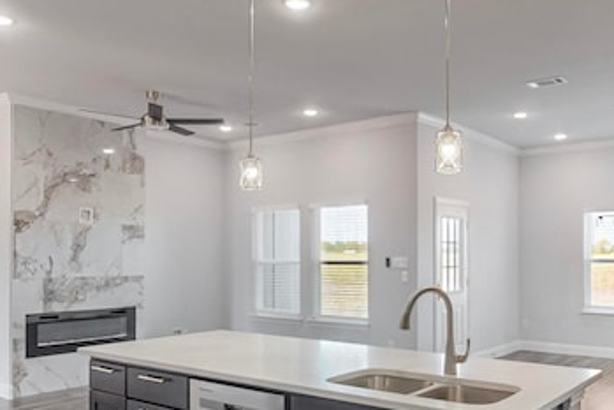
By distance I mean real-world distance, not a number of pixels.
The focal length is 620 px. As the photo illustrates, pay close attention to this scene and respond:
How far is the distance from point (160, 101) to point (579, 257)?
18.6ft

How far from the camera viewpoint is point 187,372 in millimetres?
2876

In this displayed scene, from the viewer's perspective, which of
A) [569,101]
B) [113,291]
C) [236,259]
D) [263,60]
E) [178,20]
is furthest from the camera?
[236,259]

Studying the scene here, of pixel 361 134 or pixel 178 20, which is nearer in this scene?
pixel 178 20

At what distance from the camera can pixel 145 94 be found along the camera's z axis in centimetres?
625

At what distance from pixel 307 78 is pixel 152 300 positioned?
3694 millimetres

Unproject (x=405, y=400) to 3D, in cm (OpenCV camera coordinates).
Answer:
(35, 68, 210)

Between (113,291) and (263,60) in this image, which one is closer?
(263,60)

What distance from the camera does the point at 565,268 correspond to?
820cm

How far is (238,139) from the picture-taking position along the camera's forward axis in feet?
27.7

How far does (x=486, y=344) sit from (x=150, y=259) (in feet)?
14.3

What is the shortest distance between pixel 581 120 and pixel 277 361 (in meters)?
5.34

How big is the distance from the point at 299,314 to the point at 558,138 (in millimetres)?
4054

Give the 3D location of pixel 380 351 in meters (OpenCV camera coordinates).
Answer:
(0.40, 0.78, 3.22)

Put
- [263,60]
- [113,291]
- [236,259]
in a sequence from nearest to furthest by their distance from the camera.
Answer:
[263,60] → [113,291] → [236,259]

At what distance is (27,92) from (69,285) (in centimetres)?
196

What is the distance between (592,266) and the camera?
7.99 metres

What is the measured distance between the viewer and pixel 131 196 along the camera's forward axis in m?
7.37

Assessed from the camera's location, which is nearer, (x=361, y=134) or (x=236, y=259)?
(x=361, y=134)

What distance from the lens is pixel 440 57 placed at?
190 inches

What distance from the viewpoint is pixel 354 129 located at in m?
7.27

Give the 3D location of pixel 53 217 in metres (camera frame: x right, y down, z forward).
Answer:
(-2.55, 0.14, 6.62)

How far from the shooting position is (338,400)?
2.29 m
